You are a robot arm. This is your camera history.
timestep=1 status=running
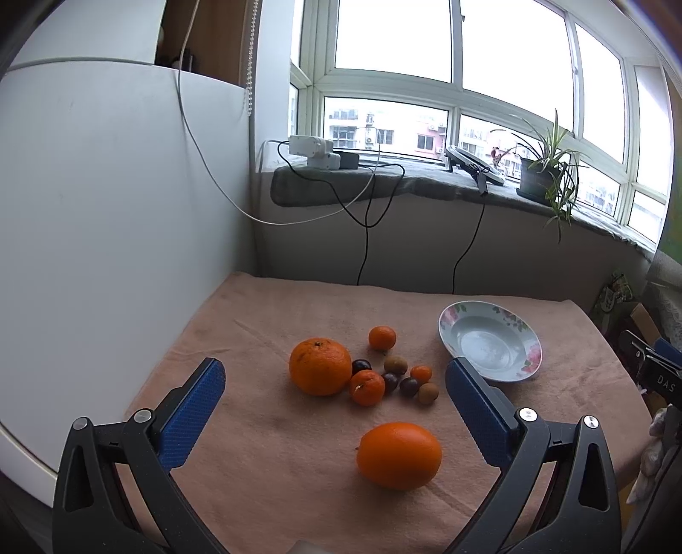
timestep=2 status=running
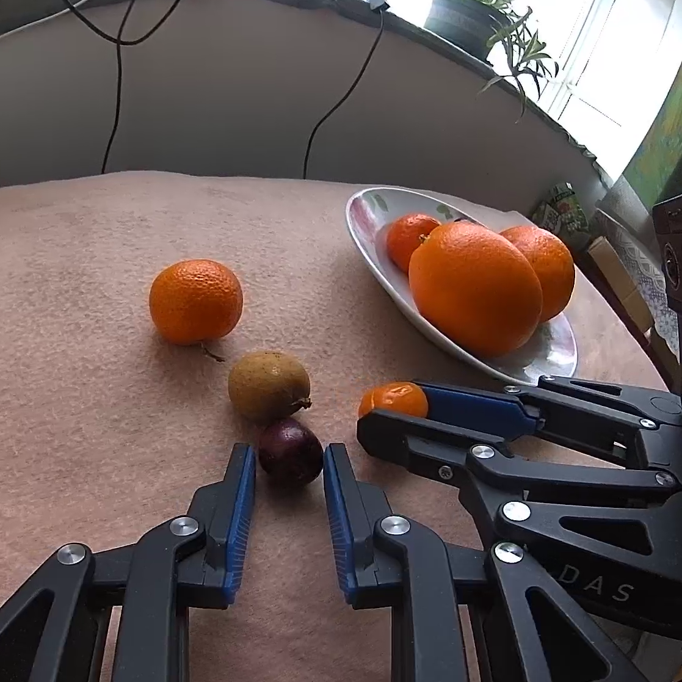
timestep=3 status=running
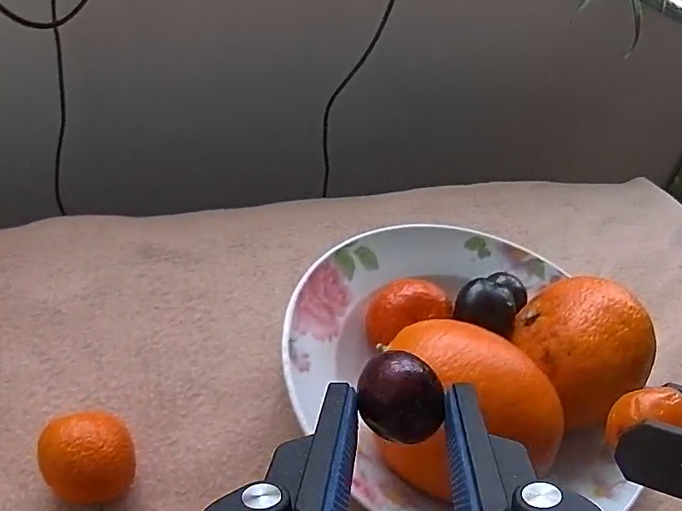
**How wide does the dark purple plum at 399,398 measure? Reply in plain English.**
I'd put it at 0.021 m.

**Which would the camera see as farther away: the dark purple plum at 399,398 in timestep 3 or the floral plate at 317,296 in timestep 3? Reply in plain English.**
I'd go with the floral plate.

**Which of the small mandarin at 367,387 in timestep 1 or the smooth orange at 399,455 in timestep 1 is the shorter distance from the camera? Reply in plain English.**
The smooth orange sits closer.

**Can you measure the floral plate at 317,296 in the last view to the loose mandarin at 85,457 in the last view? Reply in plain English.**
Close to 0.121 m.

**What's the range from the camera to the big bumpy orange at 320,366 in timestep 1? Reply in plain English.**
About 0.270 m from the camera.

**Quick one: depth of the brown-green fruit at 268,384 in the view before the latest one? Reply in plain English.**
The brown-green fruit at 268,384 in the view before the latest one sits about 0.126 m away.

